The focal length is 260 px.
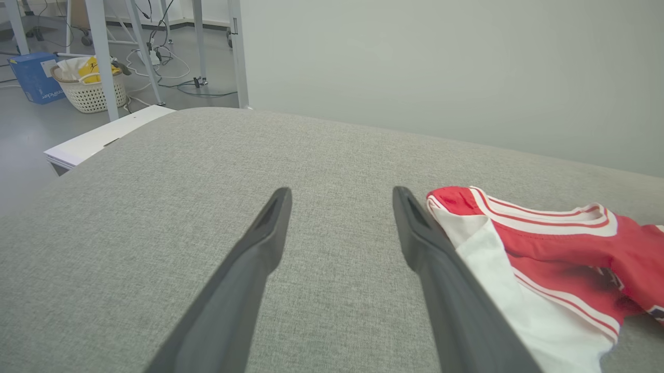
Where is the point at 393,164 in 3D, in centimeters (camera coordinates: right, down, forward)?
(7.6, -1.7, 31.0)

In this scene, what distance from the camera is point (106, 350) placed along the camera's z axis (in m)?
0.142

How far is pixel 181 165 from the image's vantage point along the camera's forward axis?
28.0 cm

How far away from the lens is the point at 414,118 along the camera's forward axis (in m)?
0.625

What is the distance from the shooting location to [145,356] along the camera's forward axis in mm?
142

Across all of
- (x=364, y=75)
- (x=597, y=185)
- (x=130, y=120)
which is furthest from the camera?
(x=130, y=120)

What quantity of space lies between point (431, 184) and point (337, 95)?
1.365ft

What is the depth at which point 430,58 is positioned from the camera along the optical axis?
0.539 meters

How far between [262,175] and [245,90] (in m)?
0.485

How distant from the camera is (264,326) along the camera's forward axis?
6.30 inches

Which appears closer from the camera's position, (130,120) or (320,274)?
(320,274)

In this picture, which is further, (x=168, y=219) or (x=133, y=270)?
(x=168, y=219)

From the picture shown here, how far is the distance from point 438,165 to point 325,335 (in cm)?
24.5

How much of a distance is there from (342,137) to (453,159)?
15.4 cm

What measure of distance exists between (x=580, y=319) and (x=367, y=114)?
0.544 meters

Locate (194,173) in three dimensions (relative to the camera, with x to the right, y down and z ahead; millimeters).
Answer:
(-145, -4, 268)

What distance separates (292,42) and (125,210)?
0.496 metres

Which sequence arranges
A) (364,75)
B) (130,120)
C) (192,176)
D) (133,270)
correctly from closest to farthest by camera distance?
(133,270) < (192,176) < (364,75) < (130,120)

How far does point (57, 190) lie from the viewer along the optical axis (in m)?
0.245

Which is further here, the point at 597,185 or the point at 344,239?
the point at 597,185

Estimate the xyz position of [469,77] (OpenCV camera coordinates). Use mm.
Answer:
(302, -220, 547)

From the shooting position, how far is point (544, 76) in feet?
1.694

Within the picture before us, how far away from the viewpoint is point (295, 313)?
167 millimetres
